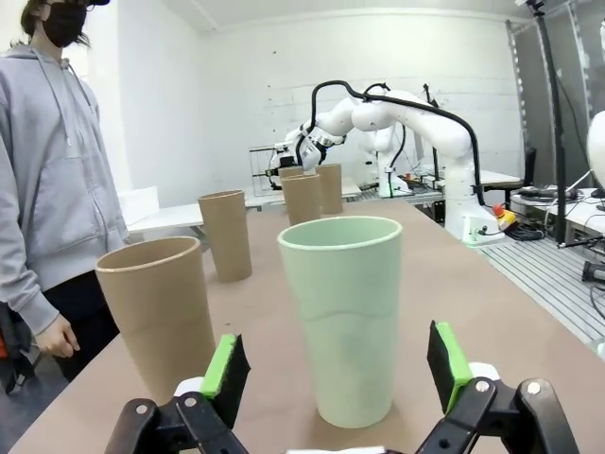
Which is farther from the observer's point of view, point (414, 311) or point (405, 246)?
point (405, 246)

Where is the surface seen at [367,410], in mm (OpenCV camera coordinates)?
(50, 141, 247)

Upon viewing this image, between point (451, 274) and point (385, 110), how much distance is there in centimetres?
71.4

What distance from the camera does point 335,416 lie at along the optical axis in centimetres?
25.5

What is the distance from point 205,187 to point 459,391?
359.4cm

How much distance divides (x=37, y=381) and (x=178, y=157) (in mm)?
2121

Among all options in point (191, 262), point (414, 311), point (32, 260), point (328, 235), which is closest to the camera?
point (191, 262)

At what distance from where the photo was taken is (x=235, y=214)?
599 mm

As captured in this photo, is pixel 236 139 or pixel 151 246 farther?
pixel 236 139

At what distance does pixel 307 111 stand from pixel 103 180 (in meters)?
3.26

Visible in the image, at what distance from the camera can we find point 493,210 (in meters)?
1.12

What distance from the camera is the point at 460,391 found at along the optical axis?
91 millimetres

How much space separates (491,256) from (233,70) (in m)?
3.56

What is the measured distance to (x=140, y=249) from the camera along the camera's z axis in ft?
0.93

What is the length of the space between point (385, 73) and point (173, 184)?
2611mm

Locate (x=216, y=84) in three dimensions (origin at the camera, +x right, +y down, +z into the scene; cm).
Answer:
(-100.8, -172.7, 362.0)

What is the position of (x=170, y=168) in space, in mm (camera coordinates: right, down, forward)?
(-1100, -539, 2647)

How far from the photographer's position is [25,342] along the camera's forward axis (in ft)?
4.66

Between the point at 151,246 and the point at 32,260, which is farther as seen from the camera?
the point at 32,260

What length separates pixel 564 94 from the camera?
2.63 m

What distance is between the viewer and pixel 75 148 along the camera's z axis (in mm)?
661

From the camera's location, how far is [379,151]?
91.14 inches

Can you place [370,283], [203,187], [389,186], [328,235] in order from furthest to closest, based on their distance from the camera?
[203,187] > [389,186] > [328,235] > [370,283]
